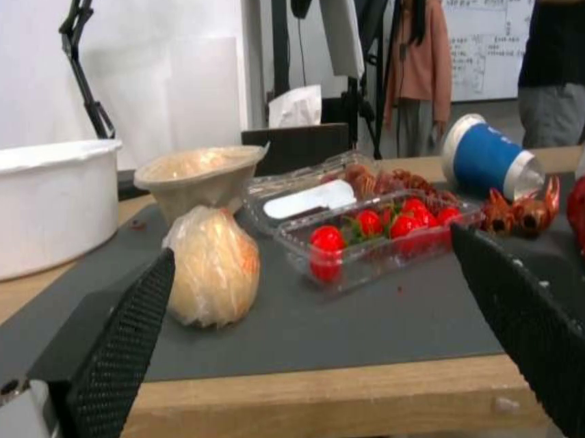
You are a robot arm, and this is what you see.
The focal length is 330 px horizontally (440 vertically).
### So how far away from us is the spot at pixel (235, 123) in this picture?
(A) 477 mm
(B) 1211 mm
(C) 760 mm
(C)

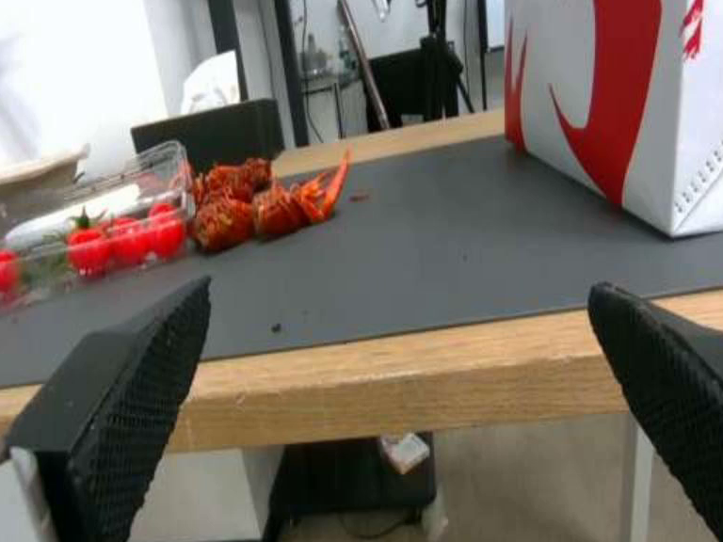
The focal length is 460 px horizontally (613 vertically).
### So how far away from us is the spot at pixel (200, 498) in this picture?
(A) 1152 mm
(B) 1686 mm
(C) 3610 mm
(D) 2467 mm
(A)

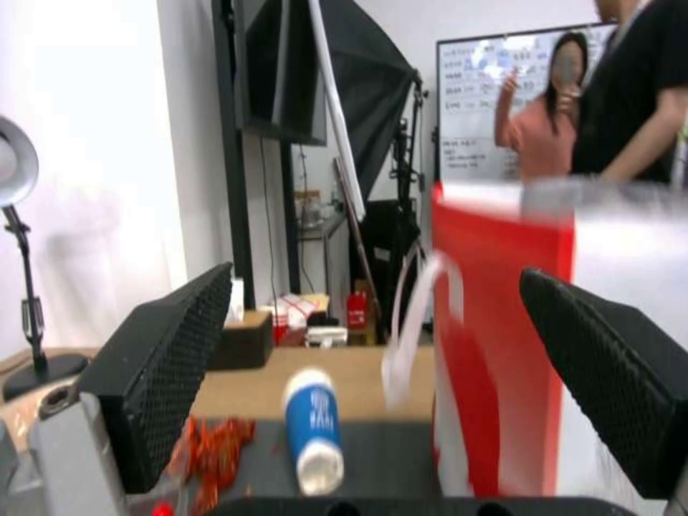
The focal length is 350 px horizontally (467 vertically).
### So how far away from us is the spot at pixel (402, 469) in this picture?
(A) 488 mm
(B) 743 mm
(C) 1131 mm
(A)

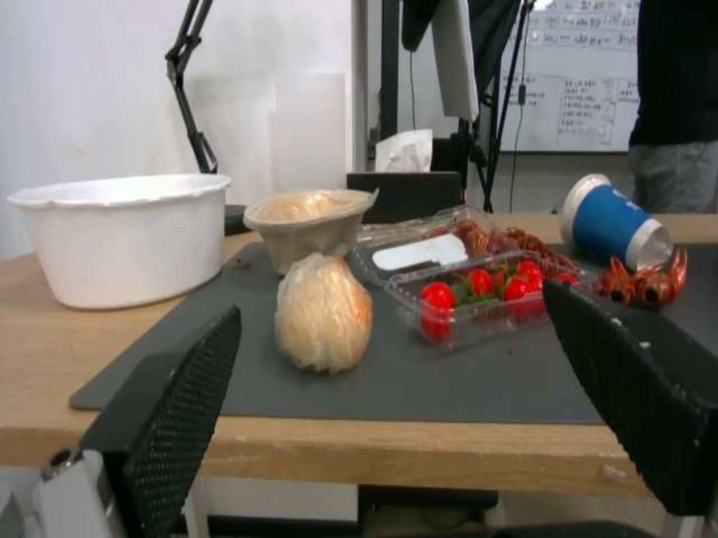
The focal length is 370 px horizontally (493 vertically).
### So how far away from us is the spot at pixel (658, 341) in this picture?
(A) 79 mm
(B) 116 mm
(A)

